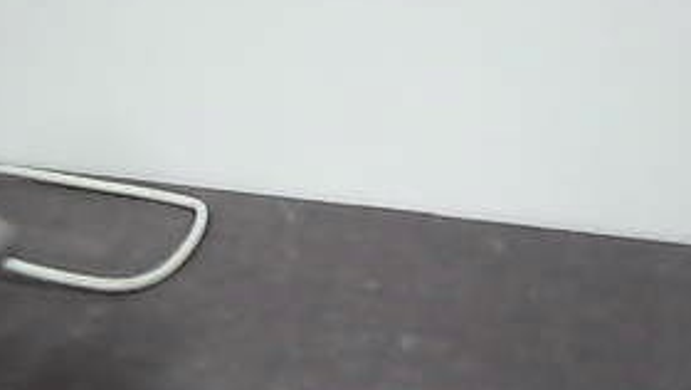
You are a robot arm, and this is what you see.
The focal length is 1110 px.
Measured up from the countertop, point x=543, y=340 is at 0.0 cm.
